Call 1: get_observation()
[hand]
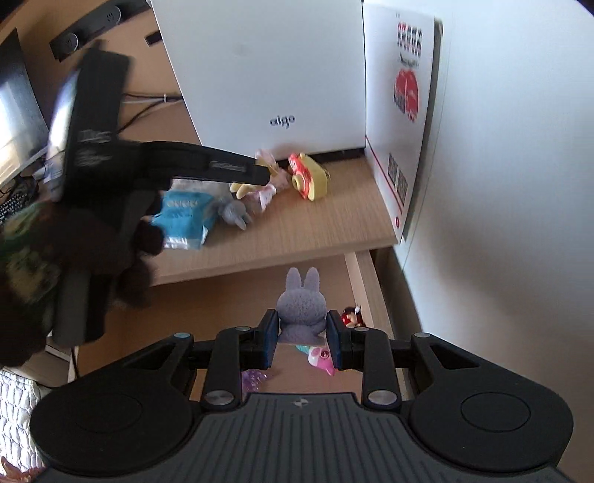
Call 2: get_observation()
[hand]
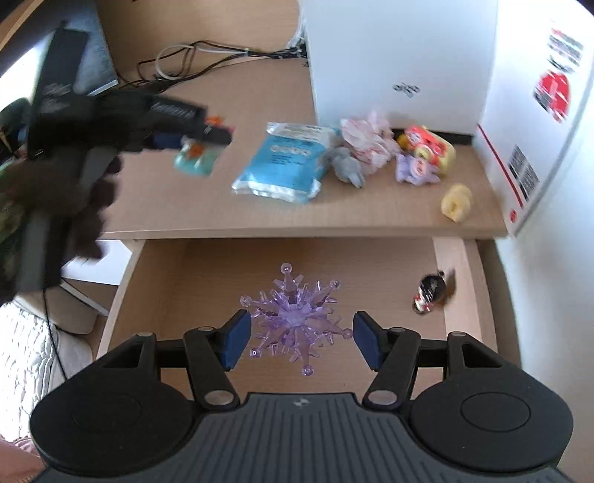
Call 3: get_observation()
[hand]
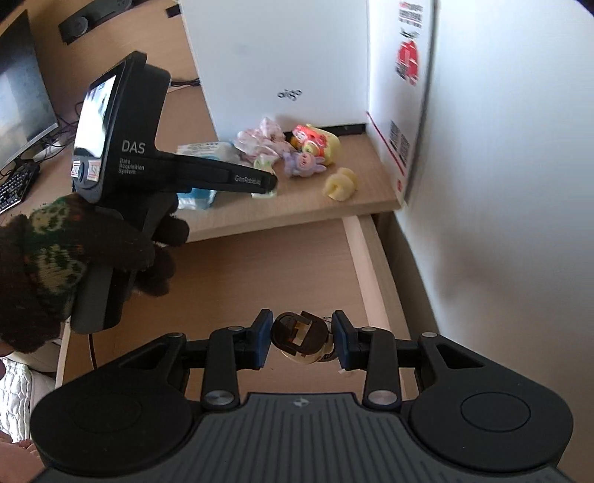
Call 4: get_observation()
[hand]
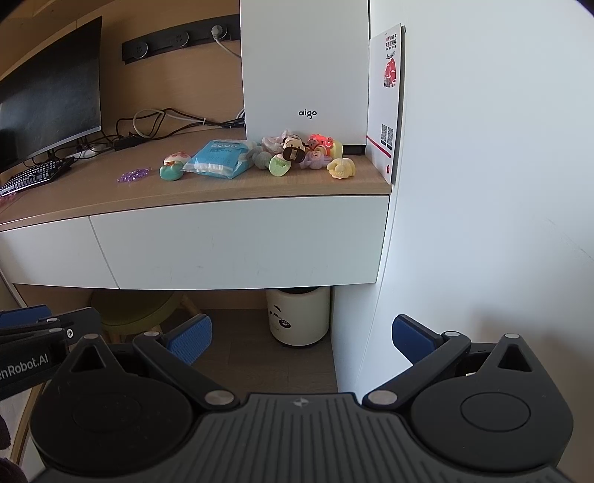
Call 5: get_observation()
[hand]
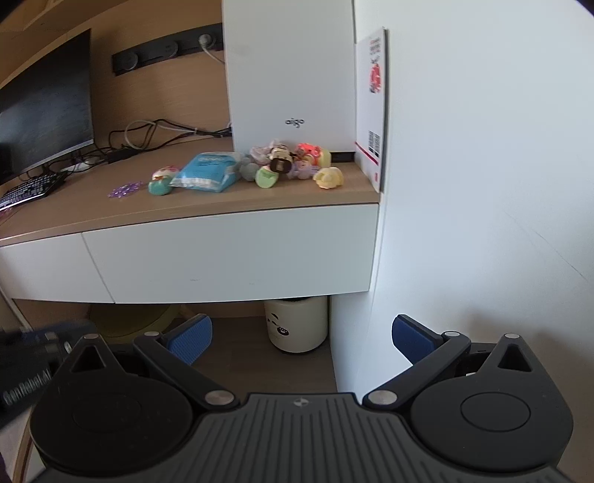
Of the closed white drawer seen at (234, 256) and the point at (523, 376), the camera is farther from the closed white drawer seen at (234, 256).
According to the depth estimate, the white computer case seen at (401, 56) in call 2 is 242 mm from the camera.
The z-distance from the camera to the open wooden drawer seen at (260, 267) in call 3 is 395 mm.
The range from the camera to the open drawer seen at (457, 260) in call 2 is 288 mm.
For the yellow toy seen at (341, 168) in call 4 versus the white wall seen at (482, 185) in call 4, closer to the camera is the white wall.
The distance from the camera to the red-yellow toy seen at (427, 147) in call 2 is 281 mm.
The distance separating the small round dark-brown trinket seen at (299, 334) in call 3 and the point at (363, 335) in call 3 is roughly 35 mm.
